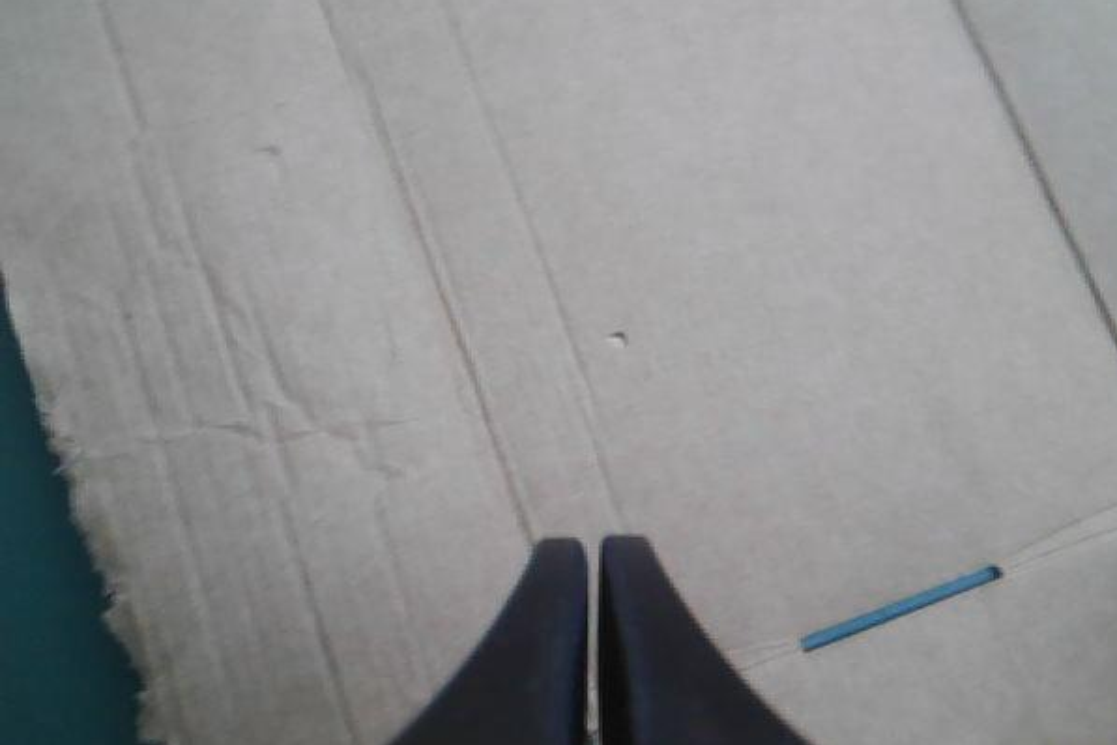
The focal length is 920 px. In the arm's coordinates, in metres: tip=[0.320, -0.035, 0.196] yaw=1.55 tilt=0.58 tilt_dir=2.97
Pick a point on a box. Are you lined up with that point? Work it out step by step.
Box: at (749, 240)
Spot straight below the gripper: (553, 583)
Error right in the picture ≈ 0.059 m
Error up in the picture ≈ 0.095 m
Picture right, in the arm's axes = (cos(yaw), sin(yaw)) = (cos(1.55), sin(1.55)) = (0.021, 1.000)
Picture up, in the arm's axes = (-sin(yaw), cos(yaw)) = (-1.000, 0.021)
Move = error right · picture right + error up · picture up = 0.059 · (0.021, 1.000) + 0.095 · (-1.000, 0.021) = (-0.094, 0.061) m
Target = tip + move = (0.320, -0.035) + (-0.094, 0.061) = (0.226, 0.026) m
Length of the move = √((-0.094)² + 0.061²) = 0.112 m
Lined up (within 0.02 m)? 0.112 ≥ 0.02, so no
